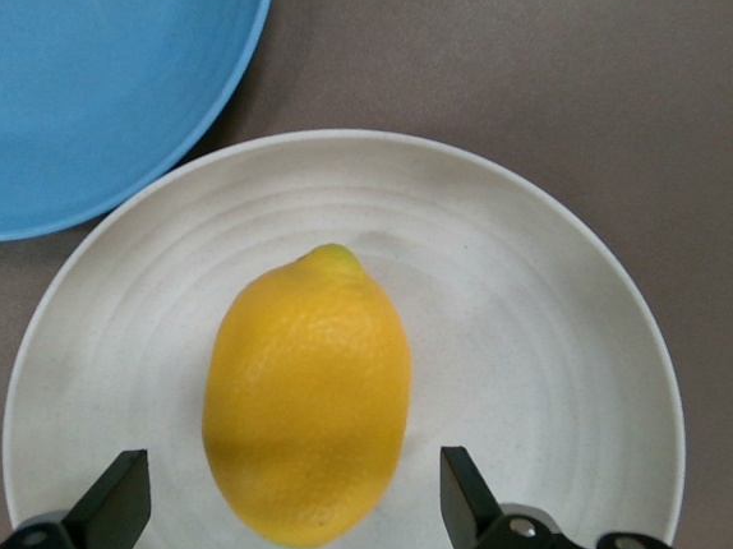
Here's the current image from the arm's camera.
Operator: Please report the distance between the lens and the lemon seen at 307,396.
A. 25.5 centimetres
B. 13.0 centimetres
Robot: B.
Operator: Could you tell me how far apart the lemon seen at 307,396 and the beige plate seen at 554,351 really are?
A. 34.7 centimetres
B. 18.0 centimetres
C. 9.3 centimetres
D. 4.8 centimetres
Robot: C.
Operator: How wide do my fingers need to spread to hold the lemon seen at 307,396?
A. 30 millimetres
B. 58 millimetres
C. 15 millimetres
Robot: B.
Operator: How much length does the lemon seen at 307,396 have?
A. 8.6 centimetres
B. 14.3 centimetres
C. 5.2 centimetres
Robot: A.
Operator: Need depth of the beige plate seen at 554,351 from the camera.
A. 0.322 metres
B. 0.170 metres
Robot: B.
